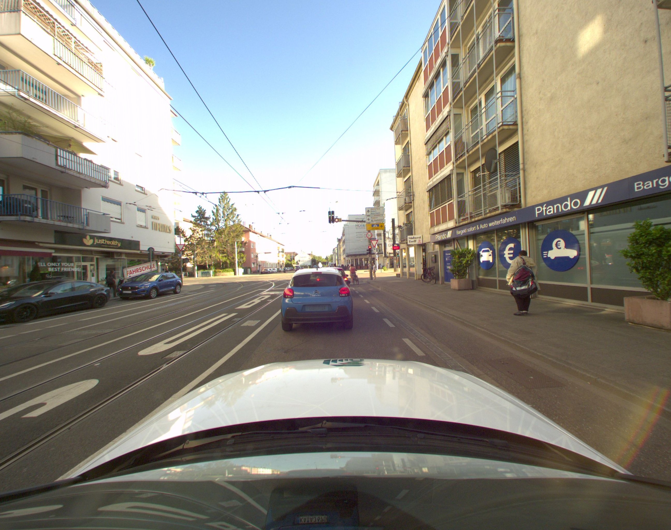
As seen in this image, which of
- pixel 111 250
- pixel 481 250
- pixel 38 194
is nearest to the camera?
pixel 481 250

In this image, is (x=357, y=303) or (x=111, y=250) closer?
(x=357, y=303)

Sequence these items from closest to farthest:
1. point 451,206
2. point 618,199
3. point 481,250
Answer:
point 618,199 → point 481,250 → point 451,206

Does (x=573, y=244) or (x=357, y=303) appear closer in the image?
(x=573, y=244)

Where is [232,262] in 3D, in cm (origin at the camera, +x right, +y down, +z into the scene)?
(-2678, -27, 6231)

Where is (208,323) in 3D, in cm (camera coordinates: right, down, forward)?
(-373, 167, 713)

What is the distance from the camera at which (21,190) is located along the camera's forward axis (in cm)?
1319

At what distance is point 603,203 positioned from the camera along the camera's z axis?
5514mm

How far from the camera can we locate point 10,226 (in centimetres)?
1179

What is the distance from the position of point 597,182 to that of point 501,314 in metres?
3.87

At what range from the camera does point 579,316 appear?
555 centimetres

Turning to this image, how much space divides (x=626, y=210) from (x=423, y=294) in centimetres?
648

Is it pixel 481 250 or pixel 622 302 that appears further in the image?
pixel 481 250

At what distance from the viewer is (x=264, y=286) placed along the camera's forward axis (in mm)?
19946

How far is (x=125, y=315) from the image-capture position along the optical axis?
899 cm

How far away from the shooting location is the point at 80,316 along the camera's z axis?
992 centimetres

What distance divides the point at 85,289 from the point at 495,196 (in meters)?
17.8

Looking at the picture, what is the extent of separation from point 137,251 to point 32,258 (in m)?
6.73

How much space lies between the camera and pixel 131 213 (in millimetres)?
19124

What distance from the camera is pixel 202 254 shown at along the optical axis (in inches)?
2252

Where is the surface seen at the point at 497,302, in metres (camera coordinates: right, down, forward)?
(4.83, 1.19, 7.71)

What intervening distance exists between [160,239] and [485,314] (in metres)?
25.5

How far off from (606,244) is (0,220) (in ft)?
72.7
